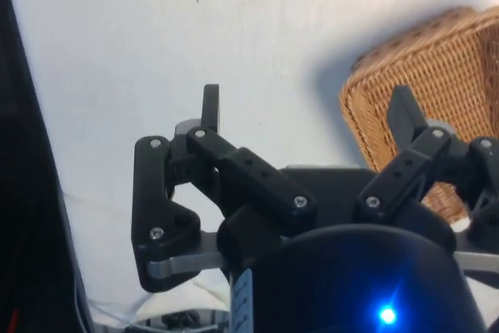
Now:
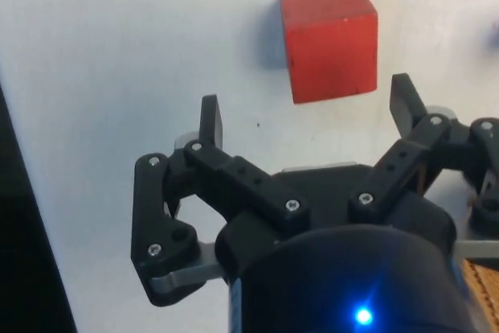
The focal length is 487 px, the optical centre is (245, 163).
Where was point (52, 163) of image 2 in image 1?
[41, 29]
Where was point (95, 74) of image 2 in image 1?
out of view
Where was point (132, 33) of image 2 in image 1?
out of view
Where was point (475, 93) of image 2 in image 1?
out of view
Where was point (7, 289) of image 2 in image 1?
out of view
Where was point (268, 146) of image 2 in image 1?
[206, 19]
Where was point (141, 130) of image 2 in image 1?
[109, 2]
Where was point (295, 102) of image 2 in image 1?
out of view
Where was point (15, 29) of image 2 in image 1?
out of view
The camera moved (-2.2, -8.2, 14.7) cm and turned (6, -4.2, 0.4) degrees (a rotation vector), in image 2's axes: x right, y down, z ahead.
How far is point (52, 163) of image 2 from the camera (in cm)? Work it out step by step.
Match in image 1: (41, 29)
Lens distortion: small
Without the rotation = (41, 29) rotated by (-6, 4.2, -0.4) degrees = (85, 87)
Disparity in y = 87 - 163 = -76 px
Pixels from centre = 87 - 163 = -76 px
Depth = (focal length · move down - pixels from centre · move ahead) / disparity = (487 · (-8.2) - (-76) · 14.7) / (-76) = (-3993.4 - (-1117.2)) / (-76) = -2876.2 / (-76) = 37.8 cm
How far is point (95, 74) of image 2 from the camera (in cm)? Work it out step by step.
Match in image 1: out of view, so can't triangulate
Estimated depth ≈ 33.7 cm
